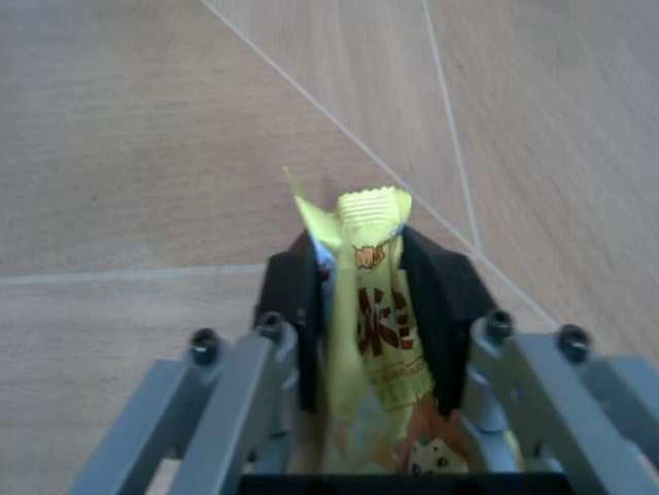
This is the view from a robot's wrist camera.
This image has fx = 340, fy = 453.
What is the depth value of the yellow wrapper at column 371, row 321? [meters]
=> 0.109 meters
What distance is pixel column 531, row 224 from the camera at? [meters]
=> 0.159 meters
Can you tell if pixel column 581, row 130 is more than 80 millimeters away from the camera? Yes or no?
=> yes
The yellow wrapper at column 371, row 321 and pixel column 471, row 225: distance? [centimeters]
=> 7.7 centimeters
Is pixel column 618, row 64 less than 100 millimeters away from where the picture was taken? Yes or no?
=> no
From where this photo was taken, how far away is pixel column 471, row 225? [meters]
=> 0.158 meters
